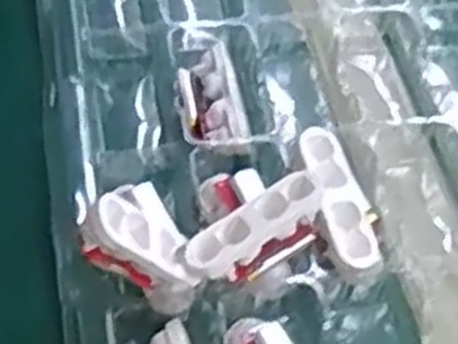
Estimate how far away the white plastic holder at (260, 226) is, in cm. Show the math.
Edge pixels: (192, 273), (320, 191)
Physical size ~ 6.3 cm
Size in pixels = sqrt((320 - 192)**2 + (273 - 191)**2) = 152 px
Focal length ~ 930 px
Depth = focal length * physical size / size in pixels = 930 * 6.3 / 152 = 38.5 cm
